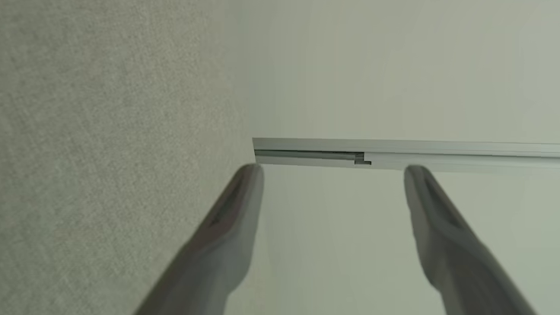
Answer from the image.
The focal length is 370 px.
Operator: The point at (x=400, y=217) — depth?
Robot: Seen from the camera, the point at (x=400, y=217) lies at a depth of 79.6 cm.
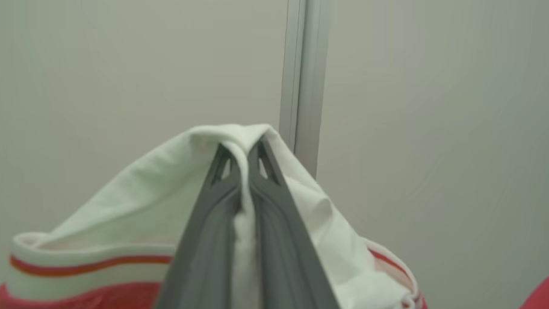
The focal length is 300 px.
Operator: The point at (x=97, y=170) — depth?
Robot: Seen from the camera, the point at (x=97, y=170) lies at a depth of 34.6 cm.
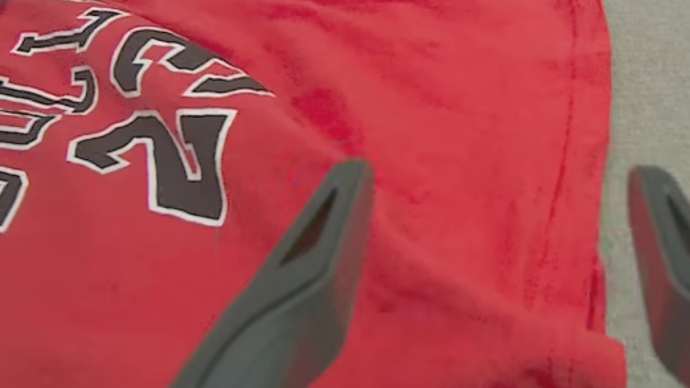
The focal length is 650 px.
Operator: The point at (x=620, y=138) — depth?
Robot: Seen from the camera, the point at (x=620, y=138) lies at a depth of 23.3 cm.
